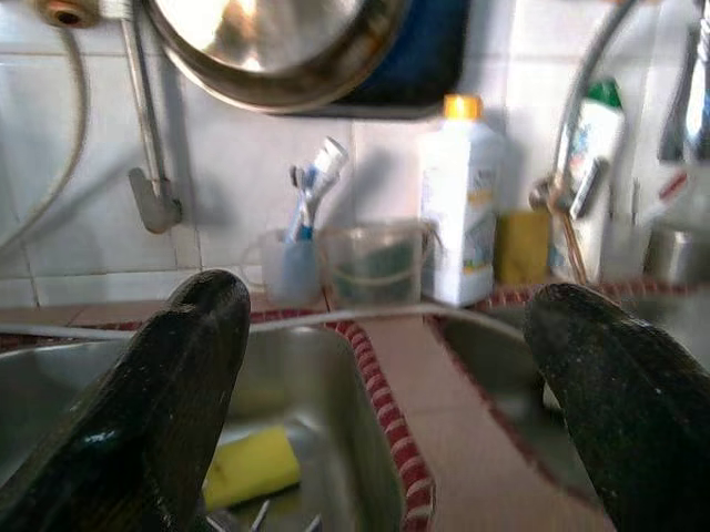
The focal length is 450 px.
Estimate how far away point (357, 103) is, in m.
0.490
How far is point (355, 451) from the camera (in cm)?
40.5
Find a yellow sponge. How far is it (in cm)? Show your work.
Location: (252, 466)
Edge pixels: (236, 440), (257, 496)
Size in the image = sqrt((257 - 236)**2 + (496 - 440)**2) = 60 px
Actual size ~ 6.6 cm
Distance = focal length * actual size / size in the image = 450 * 6.6 / 60 = 49.5 cm
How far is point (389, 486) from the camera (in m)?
0.296
